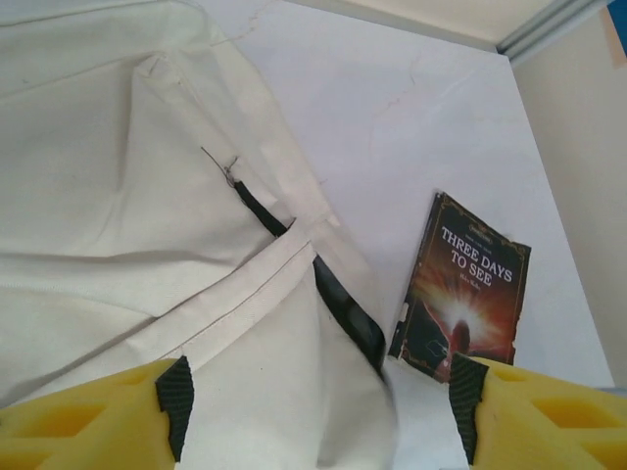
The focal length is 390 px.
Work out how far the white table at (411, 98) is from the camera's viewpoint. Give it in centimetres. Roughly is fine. 49 centimetres.
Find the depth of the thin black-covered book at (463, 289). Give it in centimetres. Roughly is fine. 43 centimetres.
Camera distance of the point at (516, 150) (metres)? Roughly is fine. 0.57 metres.
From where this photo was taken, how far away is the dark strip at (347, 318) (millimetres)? 325 millimetres.
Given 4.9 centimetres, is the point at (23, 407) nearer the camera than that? Nope.
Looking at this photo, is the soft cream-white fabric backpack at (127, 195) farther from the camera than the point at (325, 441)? Nope.
